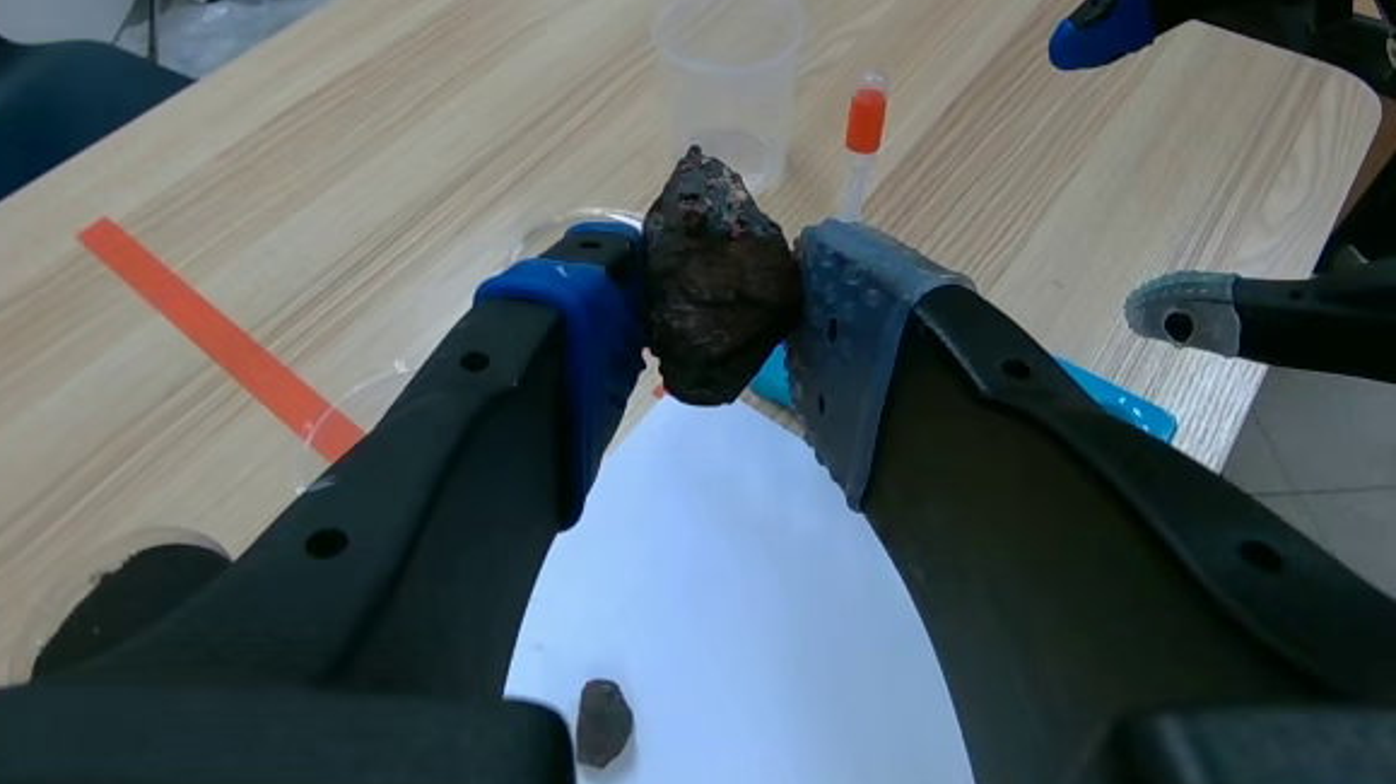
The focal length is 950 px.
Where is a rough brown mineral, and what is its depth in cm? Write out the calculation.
Position in the image: (724, 276)
Opposite edges: (648, 277), (800, 273)
Span in the image = sqrt((800 - 648)^2 + (277 - 273)^2) = 152 px
Real span ≈ 2.3 cm
Distance from the camera = focal length * real span / span in the image = 950 * 2.3 / 152 = 14.4 cm
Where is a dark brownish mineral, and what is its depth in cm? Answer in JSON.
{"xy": [606, 722], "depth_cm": 32.1}
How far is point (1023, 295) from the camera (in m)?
0.459
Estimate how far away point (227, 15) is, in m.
1.683
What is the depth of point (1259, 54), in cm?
57.7
